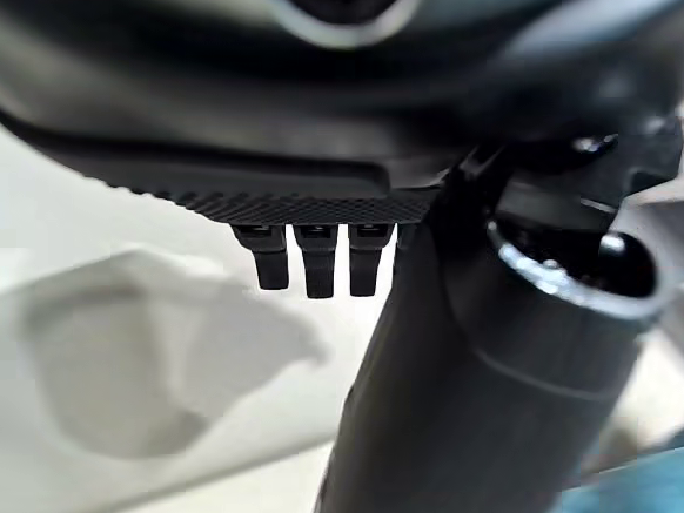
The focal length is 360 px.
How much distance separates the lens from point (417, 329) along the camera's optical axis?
0.220 ft

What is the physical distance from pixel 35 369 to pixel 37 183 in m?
0.08

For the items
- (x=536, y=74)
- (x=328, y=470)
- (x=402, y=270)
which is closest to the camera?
(x=536, y=74)

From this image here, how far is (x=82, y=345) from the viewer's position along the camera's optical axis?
169 mm

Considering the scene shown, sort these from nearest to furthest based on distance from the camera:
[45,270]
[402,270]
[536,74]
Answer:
1. [536,74]
2. [402,270]
3. [45,270]

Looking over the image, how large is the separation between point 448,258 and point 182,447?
0.21m

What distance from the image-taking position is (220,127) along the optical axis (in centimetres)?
5.6

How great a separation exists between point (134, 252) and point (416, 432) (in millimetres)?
155

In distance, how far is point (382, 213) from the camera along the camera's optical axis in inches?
3.39

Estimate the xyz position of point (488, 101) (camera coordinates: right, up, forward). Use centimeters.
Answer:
(2.1, 2.3, 5.2)

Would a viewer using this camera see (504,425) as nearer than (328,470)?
Yes

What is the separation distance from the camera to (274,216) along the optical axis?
0.09 meters

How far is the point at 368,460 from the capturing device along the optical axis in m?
0.08

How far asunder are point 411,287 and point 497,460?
0.112 feet

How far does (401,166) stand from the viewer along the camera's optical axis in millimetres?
65

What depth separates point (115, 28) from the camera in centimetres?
4.5

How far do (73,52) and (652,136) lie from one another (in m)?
0.09

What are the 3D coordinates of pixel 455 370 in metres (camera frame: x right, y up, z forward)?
(0.020, -0.020, 0.061)

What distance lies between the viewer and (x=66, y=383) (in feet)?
0.55

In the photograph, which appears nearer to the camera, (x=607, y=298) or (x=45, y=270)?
(x=607, y=298)

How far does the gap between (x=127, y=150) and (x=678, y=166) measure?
92 mm

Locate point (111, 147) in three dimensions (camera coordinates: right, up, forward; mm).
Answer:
(-36, 17, 58)

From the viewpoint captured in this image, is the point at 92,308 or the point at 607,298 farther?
the point at 92,308
